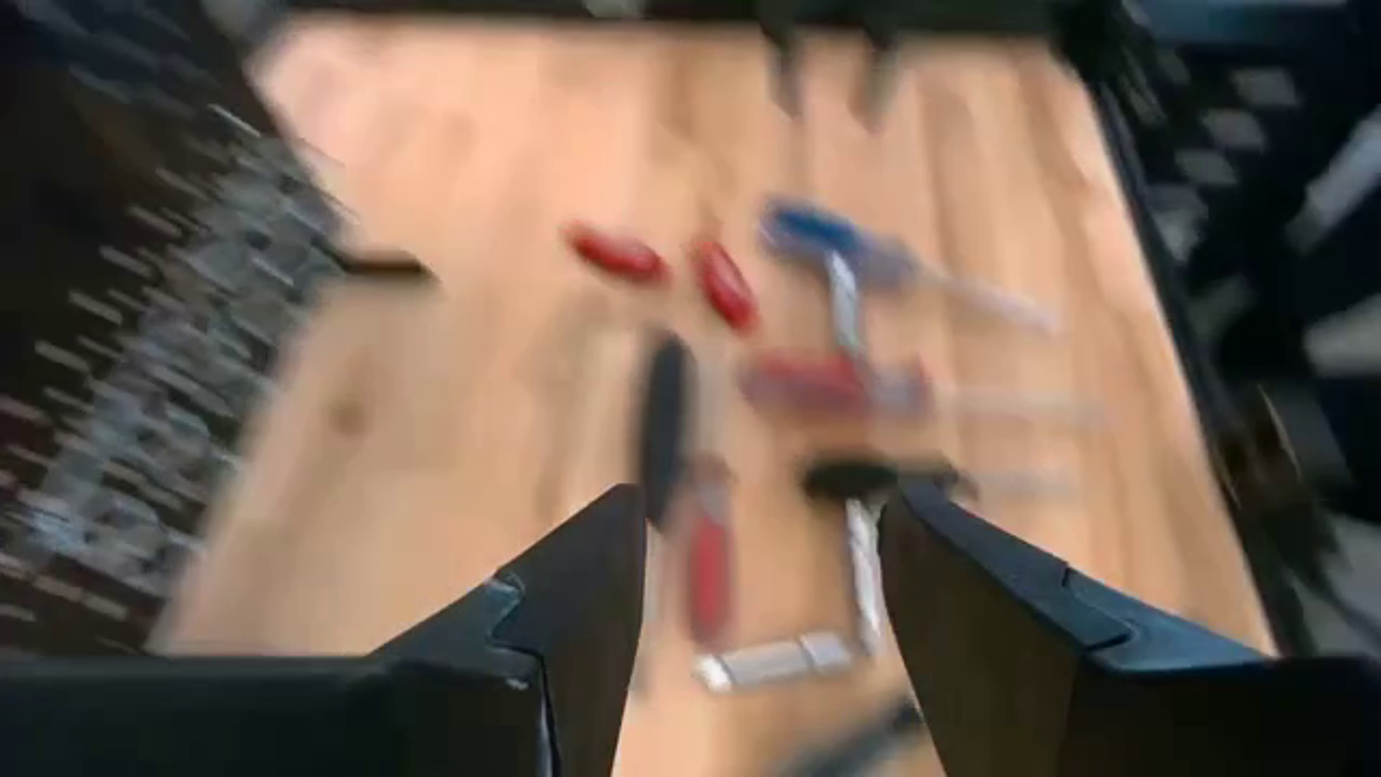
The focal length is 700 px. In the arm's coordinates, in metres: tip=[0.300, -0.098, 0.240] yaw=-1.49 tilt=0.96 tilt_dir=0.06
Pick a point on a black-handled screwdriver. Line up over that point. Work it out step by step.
Black-handled screwdriver: pixel (665, 421)
Where the gripper would land: (704, 754)
Offset right in the picture ≈ -0.021 m
Offset up in the picture ≈ 0.159 m
Picture right, in the arm's axes = (cos(yaw), sin(yaw)) = (cos(-1.49), sin(-1.49)) = (0.081, -0.997)
Picture up, in the arm's axes = (-sin(yaw), cos(yaw)) = (0.997, 0.081)
Move = offset right × picture right + offset up × picture up = -0.021 × (0.081, -0.997) + 0.159 × (0.997, 0.081) = (0.157, 0.034) m
New position = tip + move = (0.300, -0.098) + (0.157, 0.034) = (0.457, -0.064) m
Length of the move = √(0.157² + 0.034²) = 0.161 m
Lined up already (within 0.02 m)? 0.161 ≥ 0.02, so no
